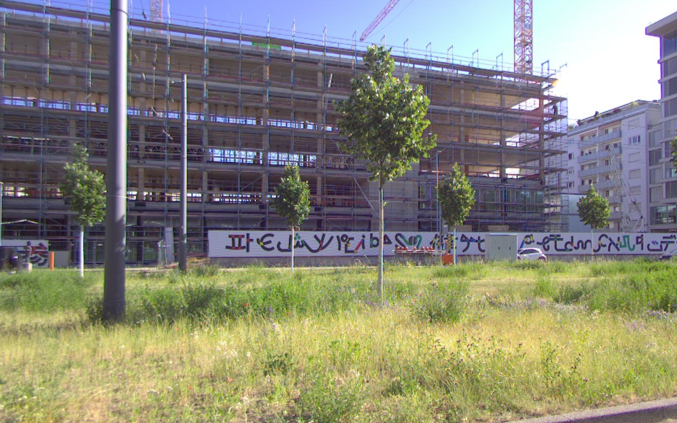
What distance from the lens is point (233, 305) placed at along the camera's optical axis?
7706 millimetres

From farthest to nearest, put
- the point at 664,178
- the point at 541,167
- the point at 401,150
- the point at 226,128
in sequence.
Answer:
the point at 664,178
the point at 541,167
the point at 226,128
the point at 401,150

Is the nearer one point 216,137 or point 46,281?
point 46,281

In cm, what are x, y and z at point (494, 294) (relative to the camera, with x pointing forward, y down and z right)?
(1196, 216, 421)

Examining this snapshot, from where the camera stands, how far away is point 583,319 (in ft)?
21.8

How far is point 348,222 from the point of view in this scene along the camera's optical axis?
46.3 meters

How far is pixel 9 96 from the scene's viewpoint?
40.0m

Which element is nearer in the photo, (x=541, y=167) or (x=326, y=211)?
(x=326, y=211)

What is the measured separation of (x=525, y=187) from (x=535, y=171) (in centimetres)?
251

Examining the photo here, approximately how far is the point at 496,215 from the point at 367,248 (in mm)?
19573

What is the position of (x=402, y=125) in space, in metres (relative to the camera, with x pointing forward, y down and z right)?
(9.60, -1.75, 1.36)

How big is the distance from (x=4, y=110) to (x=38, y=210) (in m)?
8.52

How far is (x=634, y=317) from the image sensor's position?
703cm

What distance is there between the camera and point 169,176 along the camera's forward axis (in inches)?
1857

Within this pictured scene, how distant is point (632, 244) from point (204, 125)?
4315 cm

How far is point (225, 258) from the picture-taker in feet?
120

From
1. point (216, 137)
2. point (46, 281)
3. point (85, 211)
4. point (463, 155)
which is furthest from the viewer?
point (463, 155)

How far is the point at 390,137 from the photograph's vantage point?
9.19 m

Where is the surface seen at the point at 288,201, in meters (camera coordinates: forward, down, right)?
(24.04, -0.49, -2.55)

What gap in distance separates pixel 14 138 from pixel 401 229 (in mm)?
38661

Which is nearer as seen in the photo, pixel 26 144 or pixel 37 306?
pixel 37 306

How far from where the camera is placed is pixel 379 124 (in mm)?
9410

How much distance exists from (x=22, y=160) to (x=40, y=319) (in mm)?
38138
